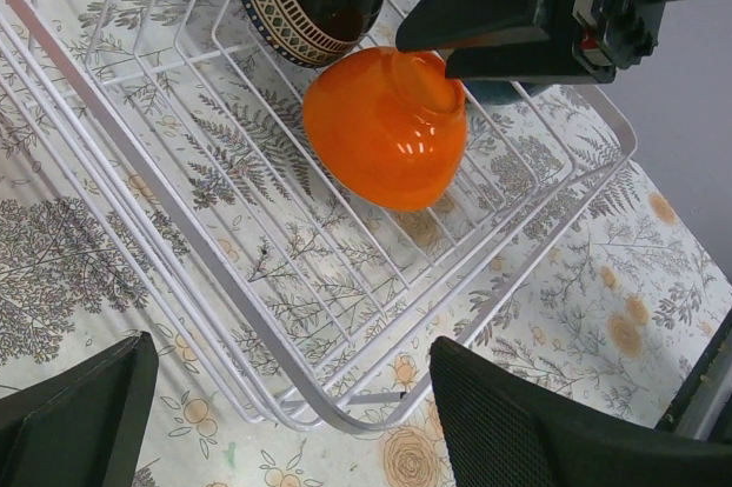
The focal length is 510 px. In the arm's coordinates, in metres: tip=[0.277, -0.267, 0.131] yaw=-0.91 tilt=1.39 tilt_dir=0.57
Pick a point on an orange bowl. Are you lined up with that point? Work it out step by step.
Orange bowl: pixel (386, 122)
Where the gripper would land if lowered vertically: (280, 349)
Offset right in the picture ~ 0.083 m
Offset up in the picture ~ 0.169 m
Picture right, in the arm's axes = (cos(yaw), sin(yaw)) = (cos(-0.91), sin(-0.91)) = (0.614, -0.790)
Picture up, in the arm's axes = (-sin(yaw), cos(yaw)) = (0.790, 0.614)
Move = offset right * picture right + offset up * picture up = 0.083 * (0.614, -0.790) + 0.169 * (0.790, 0.614) = (0.184, 0.038) m
Goal = tip + move = (0.277, -0.267) + (0.184, 0.038) = (0.461, -0.229) m
Length of the move = sqrt(0.184**2 + 0.038**2) = 0.188 m
Lined up (within 0.02 m)? 0.188 >= 0.02, so no
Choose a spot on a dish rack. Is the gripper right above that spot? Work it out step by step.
Dish rack: pixel (299, 284)
Where the gripper would land if lowered vertically: (280, 349)
Offset right in the picture ~ 0.058 m
Offset up in the picture ~ 0.088 m
Picture right, in the arm's axes = (cos(yaw), sin(yaw)) = (cos(-0.91), sin(-0.91)) = (0.614, -0.790)
Picture up, in the arm's axes = (-sin(yaw), cos(yaw)) = (0.790, 0.614)
Move = offset right * picture right + offset up * picture up = 0.058 * (0.614, -0.790) + 0.088 * (0.790, 0.614) = (0.105, 0.008) m
Goal = tip + move = (0.277, -0.267) + (0.105, 0.008) = (0.382, -0.259) m
Length of the move = sqrt(0.105**2 + 0.008**2) = 0.105 m
Lined up (within 0.02 m)? 0.105 >= 0.02, so no
